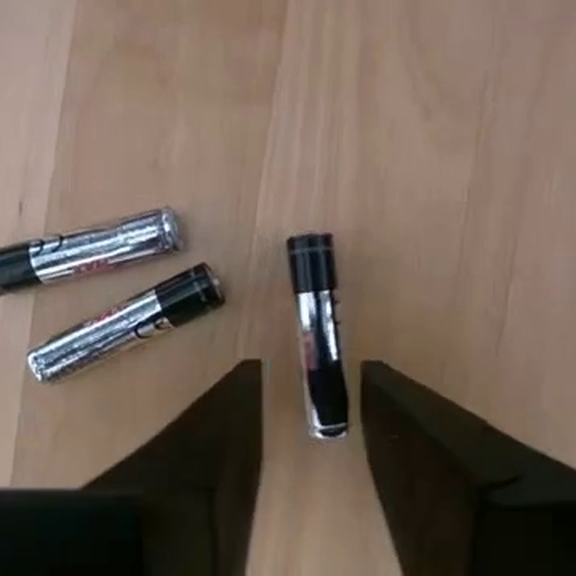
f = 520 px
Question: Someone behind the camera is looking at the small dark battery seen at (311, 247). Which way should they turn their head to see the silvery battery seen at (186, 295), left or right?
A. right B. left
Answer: B.

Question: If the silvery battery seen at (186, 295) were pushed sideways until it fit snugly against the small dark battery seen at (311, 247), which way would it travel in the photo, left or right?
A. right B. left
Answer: A.

